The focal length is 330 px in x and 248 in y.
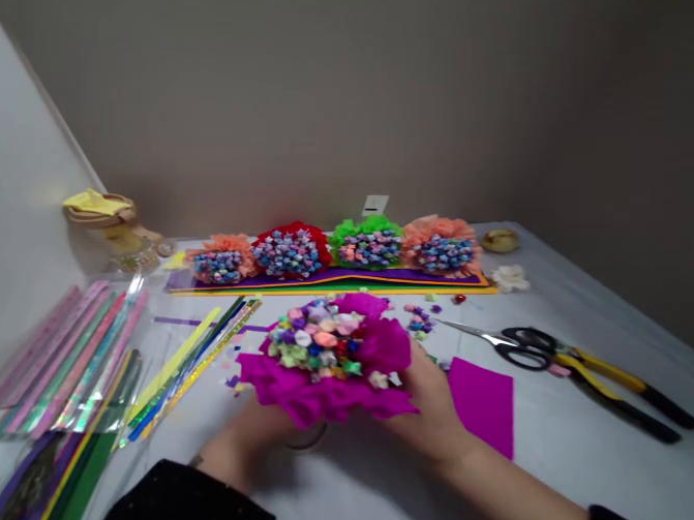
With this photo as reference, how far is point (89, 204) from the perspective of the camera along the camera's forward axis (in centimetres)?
40.9

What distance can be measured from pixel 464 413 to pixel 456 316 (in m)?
0.16

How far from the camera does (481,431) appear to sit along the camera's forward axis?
1.206 feet

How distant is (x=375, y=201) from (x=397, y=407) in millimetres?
486

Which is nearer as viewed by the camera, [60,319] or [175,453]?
[175,453]

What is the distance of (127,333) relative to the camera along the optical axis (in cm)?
40.2

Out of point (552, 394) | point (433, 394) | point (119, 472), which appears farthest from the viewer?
point (552, 394)

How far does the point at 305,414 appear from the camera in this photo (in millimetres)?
203

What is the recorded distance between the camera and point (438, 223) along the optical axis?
1.729ft

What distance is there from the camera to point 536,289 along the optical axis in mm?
550

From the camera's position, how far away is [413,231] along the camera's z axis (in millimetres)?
541

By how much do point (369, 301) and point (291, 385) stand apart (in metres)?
0.13

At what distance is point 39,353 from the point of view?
14.45 inches

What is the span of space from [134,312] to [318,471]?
1.110ft

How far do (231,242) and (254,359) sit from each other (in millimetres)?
296

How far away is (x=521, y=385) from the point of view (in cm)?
41.1

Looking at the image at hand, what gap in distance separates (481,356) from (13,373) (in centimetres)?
55.7

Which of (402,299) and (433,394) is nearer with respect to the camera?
(433,394)

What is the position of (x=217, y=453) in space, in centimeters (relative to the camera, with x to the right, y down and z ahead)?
(-10.1, 19.8, 24.9)

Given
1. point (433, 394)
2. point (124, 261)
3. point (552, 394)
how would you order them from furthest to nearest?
point (124, 261) > point (552, 394) > point (433, 394)

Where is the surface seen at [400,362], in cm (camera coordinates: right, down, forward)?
(3.4, 9.2, 23.7)

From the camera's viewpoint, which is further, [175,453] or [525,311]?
[525,311]

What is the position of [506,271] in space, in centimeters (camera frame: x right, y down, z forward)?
(23.6, 2.2, 54.8)
